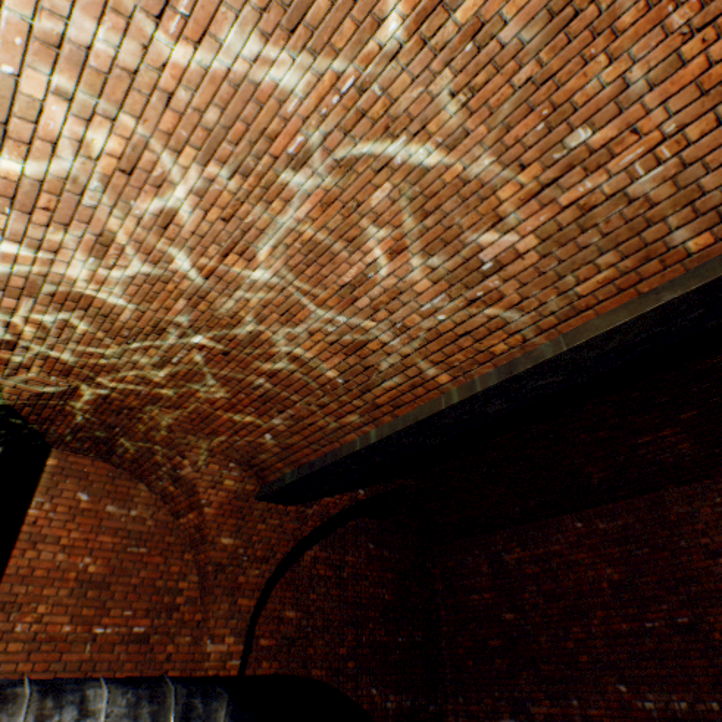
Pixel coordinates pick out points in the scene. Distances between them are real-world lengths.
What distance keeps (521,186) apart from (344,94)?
3.92 feet

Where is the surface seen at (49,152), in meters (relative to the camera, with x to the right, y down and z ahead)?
(-1.72, -1.16, 2.58)

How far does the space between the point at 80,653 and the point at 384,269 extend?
5756 millimetres

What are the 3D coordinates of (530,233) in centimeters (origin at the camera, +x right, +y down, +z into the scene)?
(113, -86, 308)

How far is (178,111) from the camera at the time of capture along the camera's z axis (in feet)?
8.06

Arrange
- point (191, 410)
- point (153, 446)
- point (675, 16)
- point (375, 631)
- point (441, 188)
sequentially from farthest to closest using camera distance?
point (375, 631)
point (153, 446)
point (191, 410)
point (441, 188)
point (675, 16)

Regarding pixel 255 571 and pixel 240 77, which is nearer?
pixel 240 77

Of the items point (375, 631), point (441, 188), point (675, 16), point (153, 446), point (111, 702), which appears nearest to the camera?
point (675, 16)

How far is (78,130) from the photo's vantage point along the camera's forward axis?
249 cm

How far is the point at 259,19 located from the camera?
2.11 meters

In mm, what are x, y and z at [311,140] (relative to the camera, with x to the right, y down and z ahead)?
(-286, -1272, 2646)

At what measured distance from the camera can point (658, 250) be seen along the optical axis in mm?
3020

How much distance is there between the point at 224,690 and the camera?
4169 mm

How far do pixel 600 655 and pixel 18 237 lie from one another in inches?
344

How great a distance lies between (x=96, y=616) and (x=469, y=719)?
6.41 meters

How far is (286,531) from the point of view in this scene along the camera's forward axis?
7.15m

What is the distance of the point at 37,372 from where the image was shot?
4.66 meters

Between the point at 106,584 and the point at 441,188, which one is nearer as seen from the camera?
the point at 441,188

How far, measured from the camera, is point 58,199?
2.87m

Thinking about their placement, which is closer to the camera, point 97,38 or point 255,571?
point 97,38

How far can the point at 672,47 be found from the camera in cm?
218

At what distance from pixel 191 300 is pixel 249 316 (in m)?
0.47

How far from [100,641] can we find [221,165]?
5920 mm
